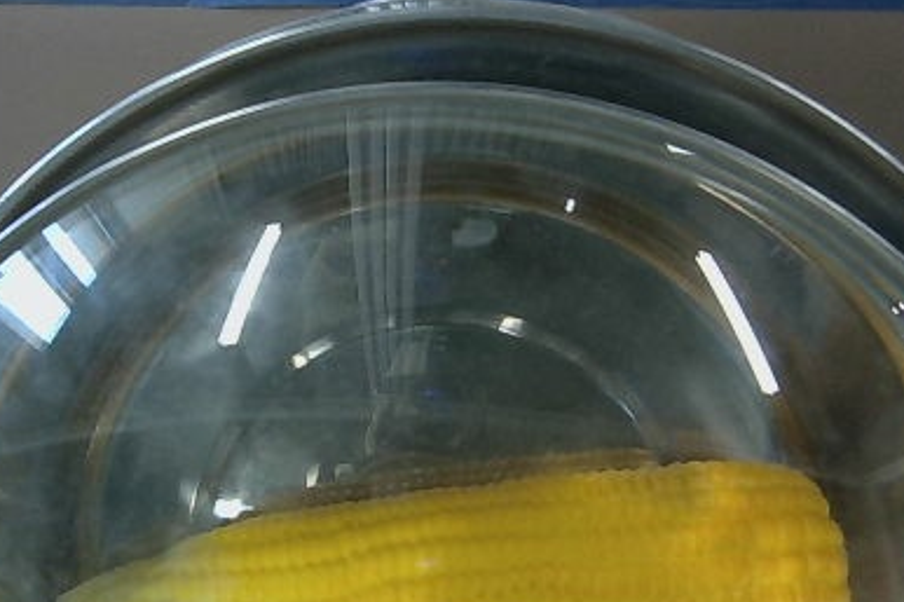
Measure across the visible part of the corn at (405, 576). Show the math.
Real size ≈ 17.2 cm
Opposite edges: (94, 576), (846, 576)
Size in the image = 846 - 94 = 752 px
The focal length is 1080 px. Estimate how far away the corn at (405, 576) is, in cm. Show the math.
Distance from the camera = focal length · real size / size in the image = 1080 · 17.2 / 752 = 24.7 cm
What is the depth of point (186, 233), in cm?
23.3
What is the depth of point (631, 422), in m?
0.28
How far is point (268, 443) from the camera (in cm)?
28.3
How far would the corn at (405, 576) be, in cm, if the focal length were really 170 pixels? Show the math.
Distance from the camera = focal length · real size / size in the image = 170 · 17.2 / 752 = 3.9 cm
